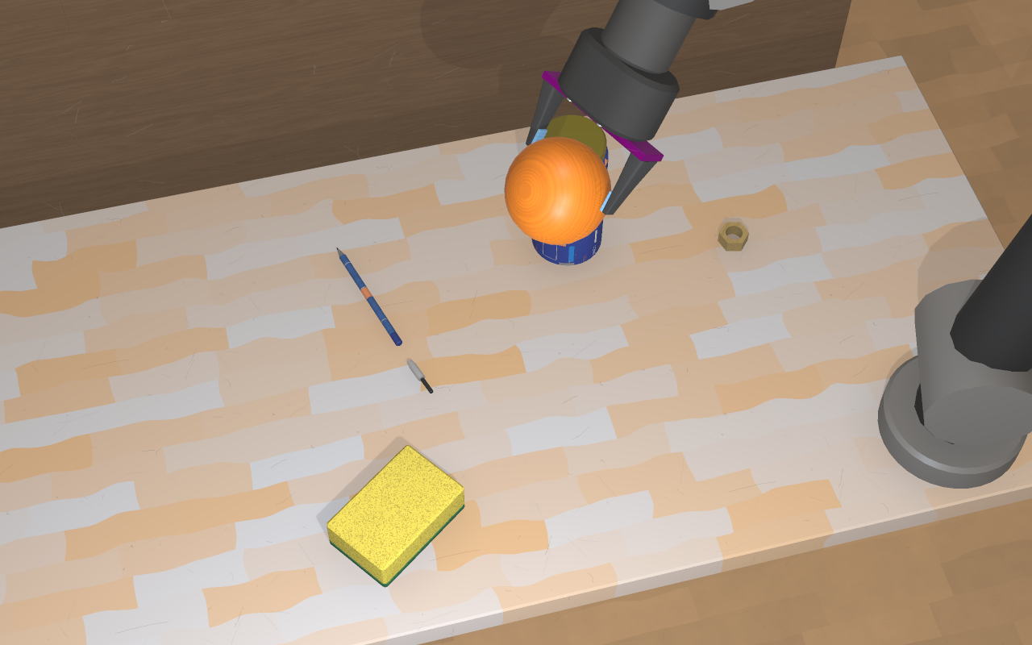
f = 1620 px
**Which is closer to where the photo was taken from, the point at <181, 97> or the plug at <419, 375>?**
The plug at <419, 375>.

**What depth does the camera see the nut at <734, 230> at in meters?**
About 1.61 m.

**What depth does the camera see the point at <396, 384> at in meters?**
About 1.51 m.

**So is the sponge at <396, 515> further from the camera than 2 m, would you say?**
Nope.

